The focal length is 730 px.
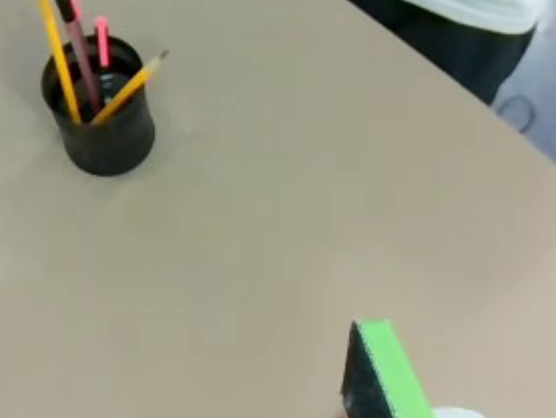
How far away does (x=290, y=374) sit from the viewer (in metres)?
0.570

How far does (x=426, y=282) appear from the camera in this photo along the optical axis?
23.81 inches

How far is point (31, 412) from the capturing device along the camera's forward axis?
54.4 centimetres

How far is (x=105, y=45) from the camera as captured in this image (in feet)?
1.816

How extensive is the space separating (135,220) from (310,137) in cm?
17.0

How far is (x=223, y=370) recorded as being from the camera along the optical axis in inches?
22.39

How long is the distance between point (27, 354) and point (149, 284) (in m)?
0.116

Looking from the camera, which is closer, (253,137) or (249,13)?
(253,137)

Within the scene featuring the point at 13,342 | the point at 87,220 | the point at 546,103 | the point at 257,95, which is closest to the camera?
the point at 13,342

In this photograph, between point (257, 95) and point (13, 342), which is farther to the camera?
point (257, 95)

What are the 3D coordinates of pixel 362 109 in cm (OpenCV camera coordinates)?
(7.8, -8.9, 65.9)

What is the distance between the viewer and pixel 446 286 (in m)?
0.604

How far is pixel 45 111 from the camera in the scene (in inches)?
25.16

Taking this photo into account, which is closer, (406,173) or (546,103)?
(406,173)

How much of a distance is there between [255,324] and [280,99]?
206 mm

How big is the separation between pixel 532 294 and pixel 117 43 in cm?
40.8

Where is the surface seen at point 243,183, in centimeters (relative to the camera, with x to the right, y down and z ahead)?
(-2.9, -2.1, 62.7)

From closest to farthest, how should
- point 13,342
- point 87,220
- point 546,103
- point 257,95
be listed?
1. point 13,342
2. point 87,220
3. point 257,95
4. point 546,103

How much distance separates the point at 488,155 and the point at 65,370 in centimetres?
41.2

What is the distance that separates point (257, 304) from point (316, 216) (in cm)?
9.1

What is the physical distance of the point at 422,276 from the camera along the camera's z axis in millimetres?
606

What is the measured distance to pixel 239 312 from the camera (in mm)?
586

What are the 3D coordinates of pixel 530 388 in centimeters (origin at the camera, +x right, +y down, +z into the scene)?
(21.5, 15.1, 57.7)
